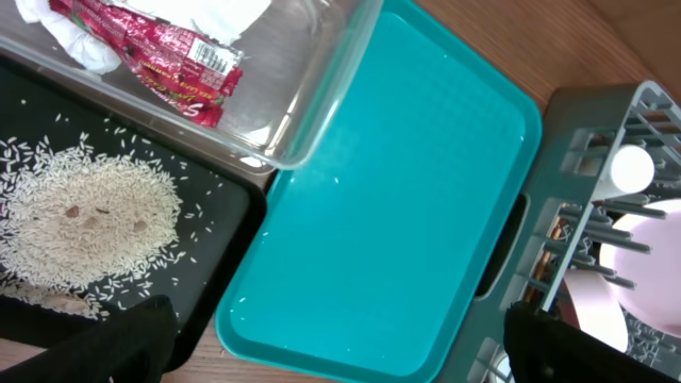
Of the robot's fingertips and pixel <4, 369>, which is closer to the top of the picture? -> the robot's fingertips
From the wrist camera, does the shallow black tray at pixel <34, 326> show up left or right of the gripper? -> left
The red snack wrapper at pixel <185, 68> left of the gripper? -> yes
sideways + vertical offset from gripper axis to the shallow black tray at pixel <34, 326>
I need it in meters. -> 0.259 left and 0.156 down
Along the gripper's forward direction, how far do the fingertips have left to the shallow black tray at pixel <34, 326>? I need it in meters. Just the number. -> 0.138
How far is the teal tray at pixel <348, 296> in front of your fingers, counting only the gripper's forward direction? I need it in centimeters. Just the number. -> 23.6
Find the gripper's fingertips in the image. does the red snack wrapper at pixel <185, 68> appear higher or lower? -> higher
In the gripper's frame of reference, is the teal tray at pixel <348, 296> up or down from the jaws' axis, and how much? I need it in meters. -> 0.212 down
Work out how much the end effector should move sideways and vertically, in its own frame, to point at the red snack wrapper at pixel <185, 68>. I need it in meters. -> 0.125 left and 0.040 up
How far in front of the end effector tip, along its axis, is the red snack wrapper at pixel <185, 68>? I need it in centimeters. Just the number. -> 21.9
